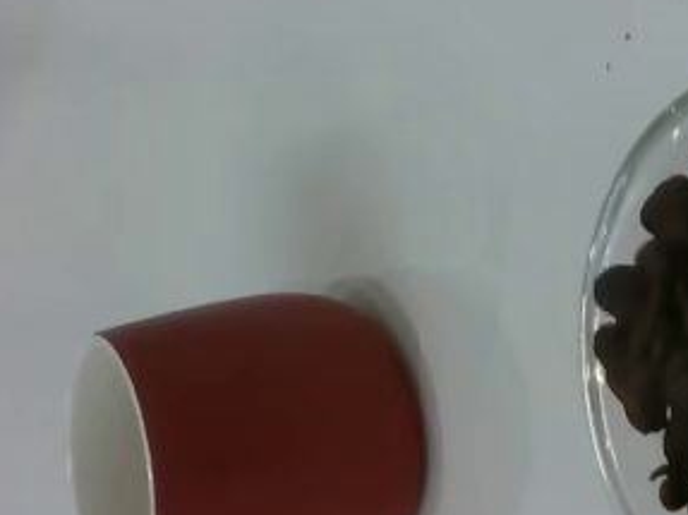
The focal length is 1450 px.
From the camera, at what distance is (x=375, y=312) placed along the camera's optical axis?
45.5 centimetres

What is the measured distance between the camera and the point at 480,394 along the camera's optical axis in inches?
16.00

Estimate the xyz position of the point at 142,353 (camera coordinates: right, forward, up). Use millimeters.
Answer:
(-56, 410, -27)

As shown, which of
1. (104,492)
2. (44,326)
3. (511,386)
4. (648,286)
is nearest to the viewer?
(648,286)

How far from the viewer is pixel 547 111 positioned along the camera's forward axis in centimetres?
36.9

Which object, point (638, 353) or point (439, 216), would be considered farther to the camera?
point (439, 216)

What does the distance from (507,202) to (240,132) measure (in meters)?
0.173

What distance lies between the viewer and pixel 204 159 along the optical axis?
0.569 m

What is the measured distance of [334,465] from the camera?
0.414 metres

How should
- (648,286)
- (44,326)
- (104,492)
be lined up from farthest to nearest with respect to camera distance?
(44,326)
(104,492)
(648,286)

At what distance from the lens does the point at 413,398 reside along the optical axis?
1.427ft

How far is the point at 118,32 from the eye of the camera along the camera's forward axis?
643 millimetres

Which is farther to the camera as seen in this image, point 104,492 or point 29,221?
point 29,221

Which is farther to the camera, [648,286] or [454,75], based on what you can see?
[454,75]

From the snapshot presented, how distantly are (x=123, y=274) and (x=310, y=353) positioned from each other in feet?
0.846

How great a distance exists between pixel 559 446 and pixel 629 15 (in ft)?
0.368

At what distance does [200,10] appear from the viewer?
1.845 feet

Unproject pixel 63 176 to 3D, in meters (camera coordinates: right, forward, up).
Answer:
(-0.138, 0.730, 0.040)

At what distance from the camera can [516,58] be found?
1.244ft

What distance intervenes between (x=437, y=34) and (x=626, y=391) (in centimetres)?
19.9

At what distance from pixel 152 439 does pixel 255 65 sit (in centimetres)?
17.6

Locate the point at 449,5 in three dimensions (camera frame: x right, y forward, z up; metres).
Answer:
(0.029, 0.405, 0.070)

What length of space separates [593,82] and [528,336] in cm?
7.2
